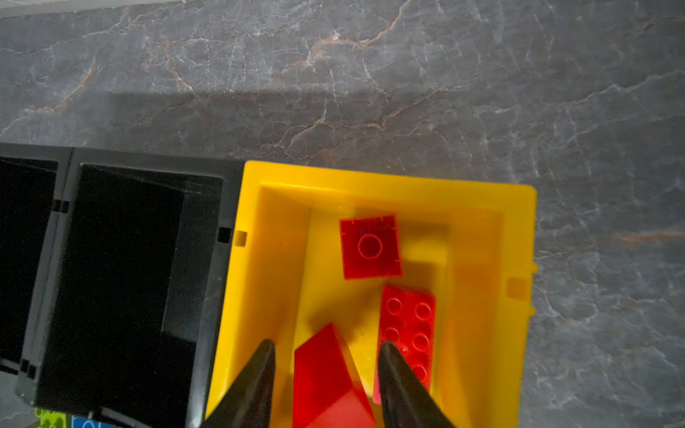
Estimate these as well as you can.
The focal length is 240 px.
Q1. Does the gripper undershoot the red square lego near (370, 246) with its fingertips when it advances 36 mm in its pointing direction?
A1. Yes.

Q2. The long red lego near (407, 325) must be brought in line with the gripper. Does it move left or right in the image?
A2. Left.

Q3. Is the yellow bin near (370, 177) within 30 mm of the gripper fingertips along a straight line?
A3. No.

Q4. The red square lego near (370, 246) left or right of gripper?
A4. Right.

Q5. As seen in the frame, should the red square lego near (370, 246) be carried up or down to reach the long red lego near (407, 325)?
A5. Down.

